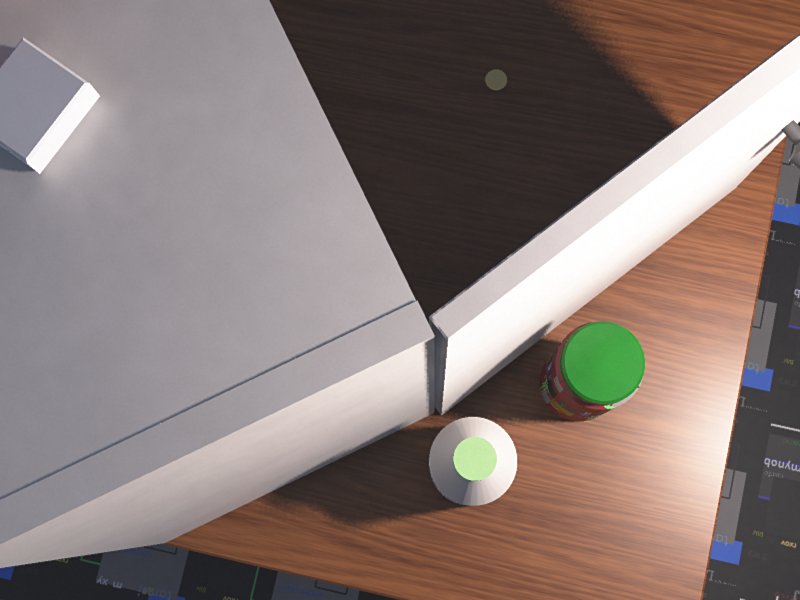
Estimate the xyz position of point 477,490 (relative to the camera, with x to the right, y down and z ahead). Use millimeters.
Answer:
(55, 135, 860)

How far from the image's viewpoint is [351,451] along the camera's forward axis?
0.975 meters

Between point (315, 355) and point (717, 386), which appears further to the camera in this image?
point (717, 386)

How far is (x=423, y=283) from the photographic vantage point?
1012 millimetres

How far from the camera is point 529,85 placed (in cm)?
103.8

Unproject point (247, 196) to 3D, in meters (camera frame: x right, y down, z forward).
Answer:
(-0.069, -0.047, 0.548)

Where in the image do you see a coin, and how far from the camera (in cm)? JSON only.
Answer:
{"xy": [496, 80], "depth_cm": 103.8}

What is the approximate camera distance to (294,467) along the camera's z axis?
2.833 feet

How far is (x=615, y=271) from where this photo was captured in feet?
2.945

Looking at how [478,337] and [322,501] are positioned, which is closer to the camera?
[478,337]

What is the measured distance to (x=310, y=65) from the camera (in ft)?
3.434

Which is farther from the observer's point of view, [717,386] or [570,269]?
[717,386]

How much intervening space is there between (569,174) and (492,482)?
0.298m

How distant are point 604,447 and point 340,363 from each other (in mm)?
500

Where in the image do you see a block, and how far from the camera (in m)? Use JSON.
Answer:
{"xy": [39, 104], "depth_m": 0.537}

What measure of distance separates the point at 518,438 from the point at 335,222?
48.5 centimetres

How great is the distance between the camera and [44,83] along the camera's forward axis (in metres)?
0.538

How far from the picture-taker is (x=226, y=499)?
0.854 metres

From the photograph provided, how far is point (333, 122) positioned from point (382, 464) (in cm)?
29.3
